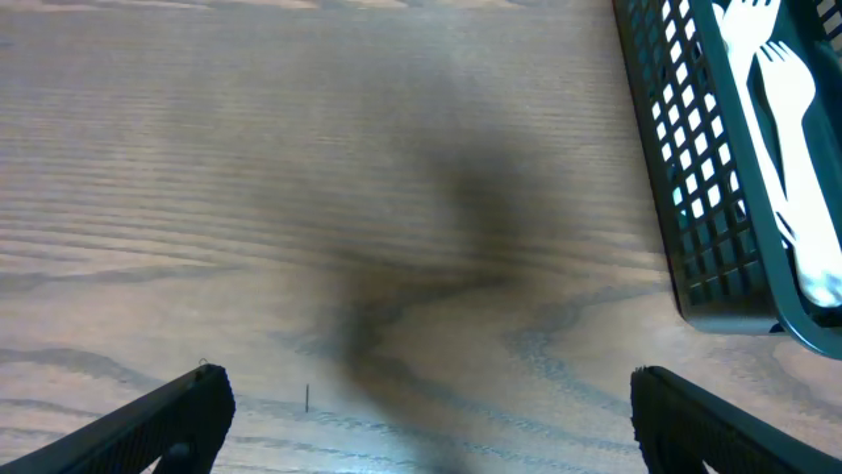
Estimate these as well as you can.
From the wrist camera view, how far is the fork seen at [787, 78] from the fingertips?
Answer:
approximately 289 mm
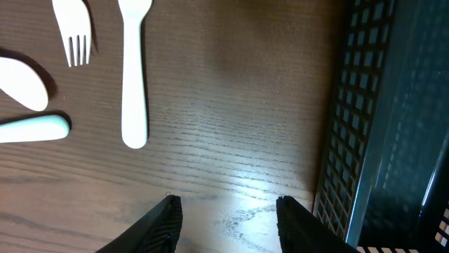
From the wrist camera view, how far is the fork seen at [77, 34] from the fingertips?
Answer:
approximately 177 mm
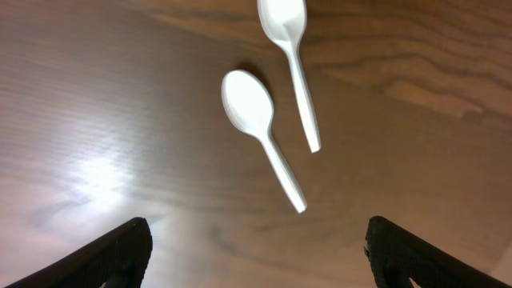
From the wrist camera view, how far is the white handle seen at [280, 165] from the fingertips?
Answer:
approximately 171 mm
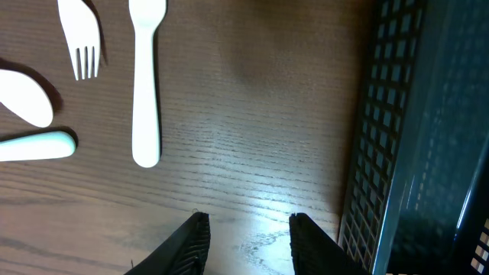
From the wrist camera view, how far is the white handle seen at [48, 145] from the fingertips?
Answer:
approximately 193 mm
